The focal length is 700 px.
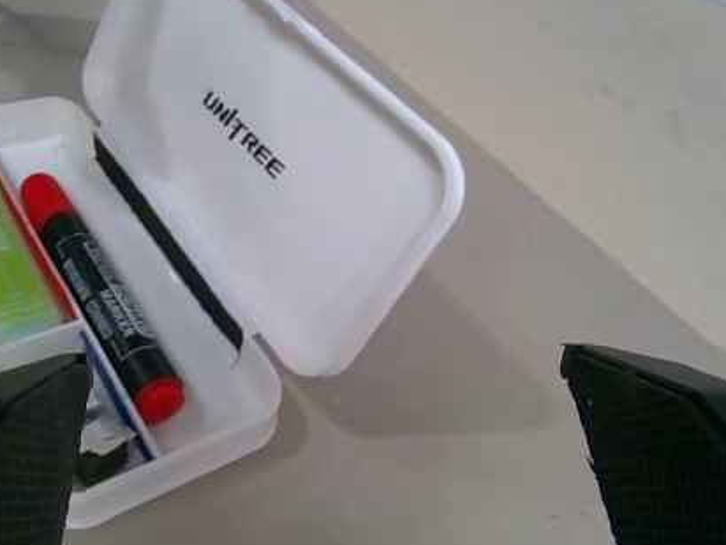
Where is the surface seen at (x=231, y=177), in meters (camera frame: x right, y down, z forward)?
(-0.047, -0.034, 0.249)

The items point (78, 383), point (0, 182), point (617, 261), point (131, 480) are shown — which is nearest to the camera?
point (78, 383)

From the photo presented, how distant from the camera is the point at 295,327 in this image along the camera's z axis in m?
0.230

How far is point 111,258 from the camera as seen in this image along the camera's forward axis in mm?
267

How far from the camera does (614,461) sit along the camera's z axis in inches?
3.64

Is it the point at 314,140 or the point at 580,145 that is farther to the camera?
the point at 580,145

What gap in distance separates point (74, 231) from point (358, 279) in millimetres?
114

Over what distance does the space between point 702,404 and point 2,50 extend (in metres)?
0.374

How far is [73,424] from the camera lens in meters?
0.091

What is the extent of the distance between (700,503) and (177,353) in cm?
19.6

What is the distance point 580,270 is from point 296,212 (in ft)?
0.568

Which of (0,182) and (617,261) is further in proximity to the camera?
(617,261)

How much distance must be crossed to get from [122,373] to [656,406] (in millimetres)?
174

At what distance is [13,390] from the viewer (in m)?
0.074

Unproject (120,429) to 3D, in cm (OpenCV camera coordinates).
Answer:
(-7.5, 4.8, 20.6)

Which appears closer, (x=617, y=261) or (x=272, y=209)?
(x=272, y=209)

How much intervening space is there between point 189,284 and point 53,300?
51mm

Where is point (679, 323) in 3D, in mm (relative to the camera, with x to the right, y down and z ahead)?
(144, 24, 337)

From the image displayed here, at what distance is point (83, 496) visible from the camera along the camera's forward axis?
18.4cm

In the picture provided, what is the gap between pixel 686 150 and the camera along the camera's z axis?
46.0 centimetres

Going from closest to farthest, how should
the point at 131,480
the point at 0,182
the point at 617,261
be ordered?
the point at 131,480
the point at 0,182
the point at 617,261

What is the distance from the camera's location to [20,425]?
0.071 metres

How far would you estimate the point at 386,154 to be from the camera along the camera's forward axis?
207 millimetres
